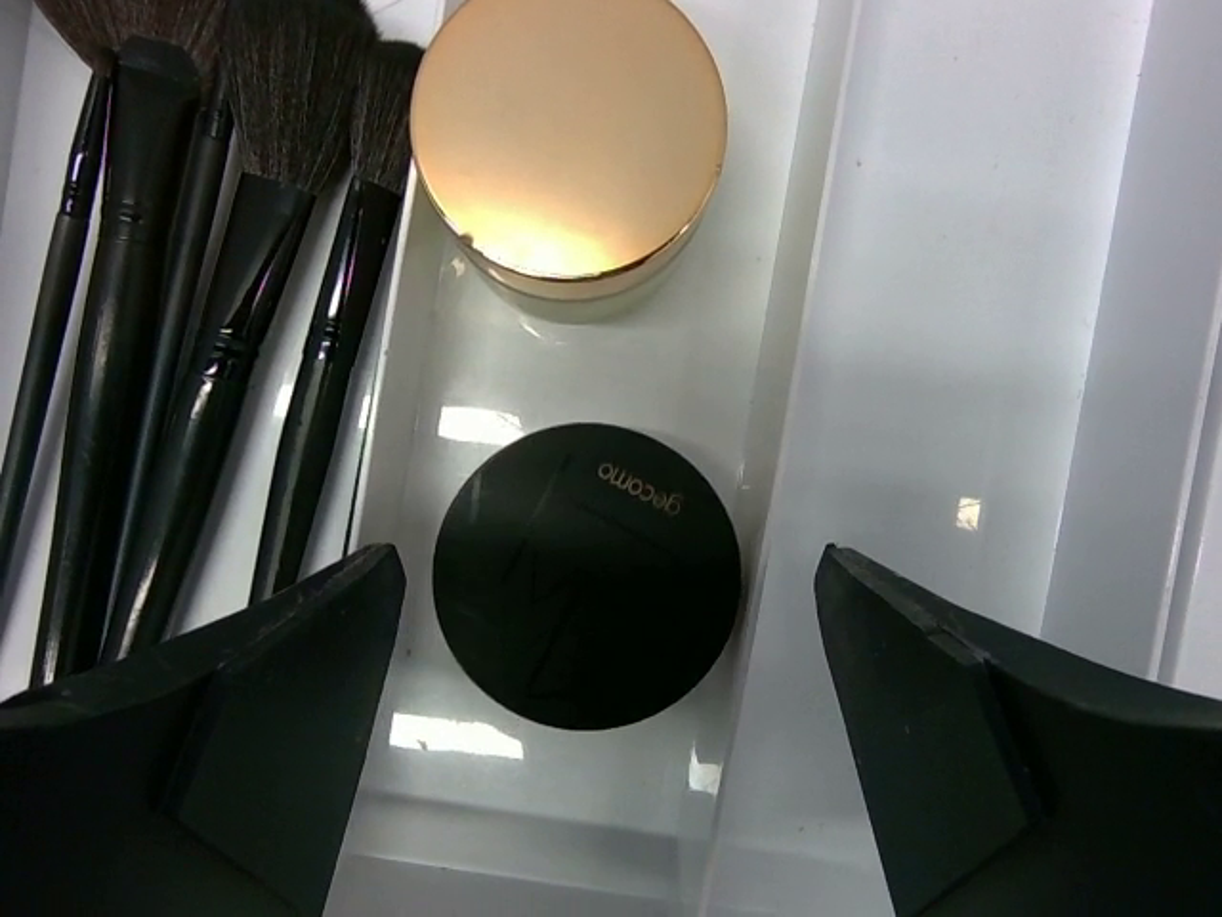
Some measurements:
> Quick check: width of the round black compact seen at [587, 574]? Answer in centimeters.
5.9
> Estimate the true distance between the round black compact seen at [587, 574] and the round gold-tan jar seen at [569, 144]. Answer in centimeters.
7.8
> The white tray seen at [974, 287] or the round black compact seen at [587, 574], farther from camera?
white tray
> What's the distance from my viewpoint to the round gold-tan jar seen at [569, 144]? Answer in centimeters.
13.2
